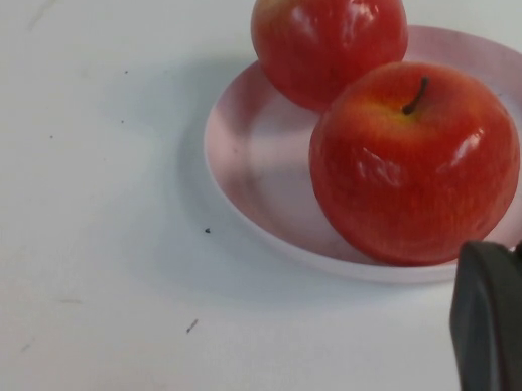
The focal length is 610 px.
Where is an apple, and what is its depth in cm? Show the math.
Position in the image: (416, 149)
Edge pixels: (342, 235), (489, 89)
Size in pixels = √((489 - 342)² + (235 - 89)²) = 207 px
True size ≈ 8.5 cm
Depth = focal length × true size / size in pixels = 610 × 8.5 / 207 = 25.0 cm
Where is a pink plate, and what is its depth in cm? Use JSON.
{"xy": [257, 133], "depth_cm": 32.7}
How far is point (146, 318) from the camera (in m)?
0.256
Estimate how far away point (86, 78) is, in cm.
38.9
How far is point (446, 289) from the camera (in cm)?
25.6
